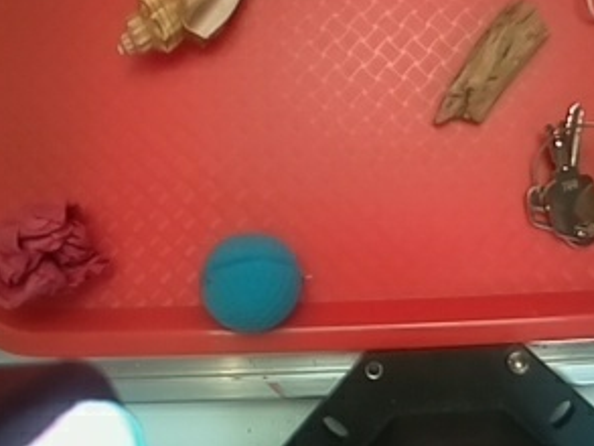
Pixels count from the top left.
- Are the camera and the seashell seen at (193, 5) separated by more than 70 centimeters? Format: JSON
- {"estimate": false}
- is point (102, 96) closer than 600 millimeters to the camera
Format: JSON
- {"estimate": true}
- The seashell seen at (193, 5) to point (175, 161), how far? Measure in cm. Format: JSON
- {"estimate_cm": 7}
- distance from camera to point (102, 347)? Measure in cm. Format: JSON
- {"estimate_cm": 29}
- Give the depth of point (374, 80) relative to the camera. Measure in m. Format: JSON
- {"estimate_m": 0.28}
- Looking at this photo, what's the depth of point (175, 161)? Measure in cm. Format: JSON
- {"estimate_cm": 29}
